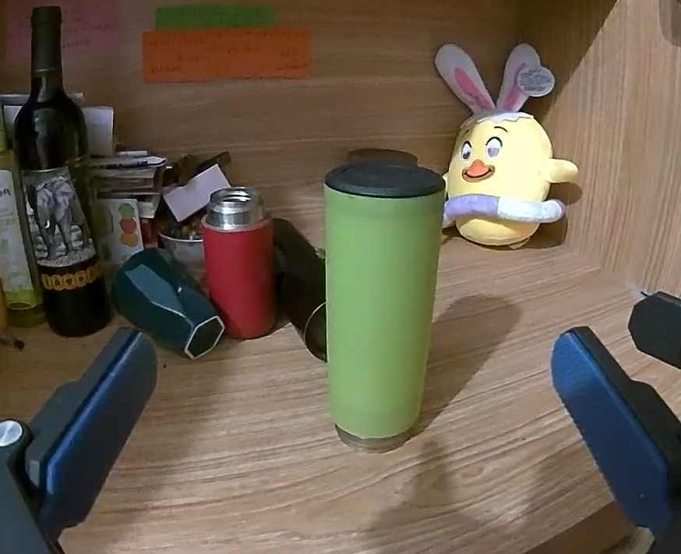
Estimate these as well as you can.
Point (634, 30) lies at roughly 41.8cm from the camera.
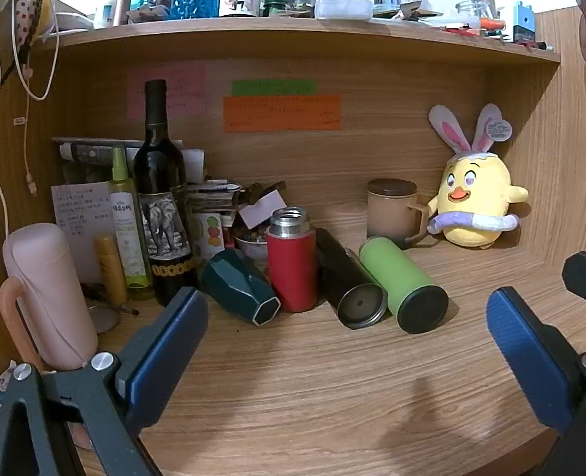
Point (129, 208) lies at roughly 41.1cm from the camera.
